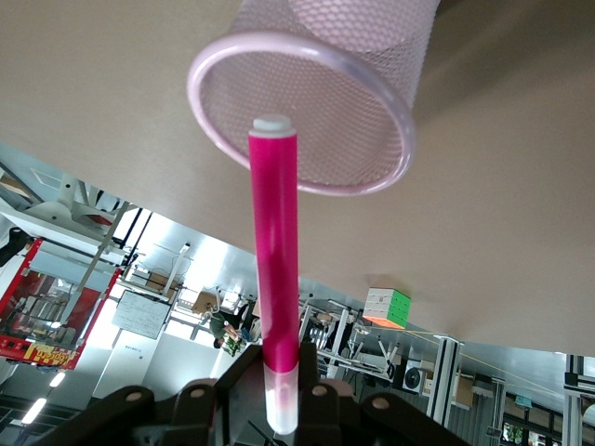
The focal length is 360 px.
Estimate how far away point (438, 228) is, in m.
0.390
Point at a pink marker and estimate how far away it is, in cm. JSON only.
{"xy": [271, 139], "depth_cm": 10.2}
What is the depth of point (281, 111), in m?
0.159
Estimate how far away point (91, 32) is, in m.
0.256
